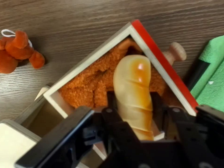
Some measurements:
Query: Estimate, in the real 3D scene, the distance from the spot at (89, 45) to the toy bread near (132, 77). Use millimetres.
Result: 123 mm
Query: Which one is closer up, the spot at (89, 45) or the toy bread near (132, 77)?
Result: the toy bread near (132, 77)
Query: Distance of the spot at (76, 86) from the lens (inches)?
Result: 8.2 in
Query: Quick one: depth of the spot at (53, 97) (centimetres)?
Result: 21.0 cm
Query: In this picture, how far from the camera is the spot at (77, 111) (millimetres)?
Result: 123 mm
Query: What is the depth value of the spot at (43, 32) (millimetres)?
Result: 245 mm
